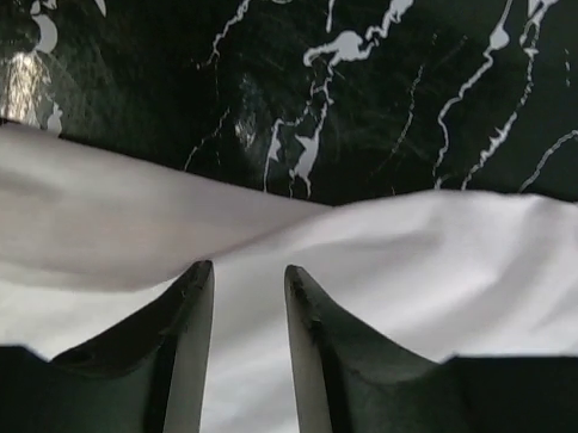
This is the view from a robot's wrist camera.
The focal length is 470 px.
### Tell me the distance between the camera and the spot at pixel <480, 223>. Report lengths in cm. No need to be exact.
19 cm

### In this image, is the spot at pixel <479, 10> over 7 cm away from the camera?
Yes

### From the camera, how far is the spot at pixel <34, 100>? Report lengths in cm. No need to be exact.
13 cm

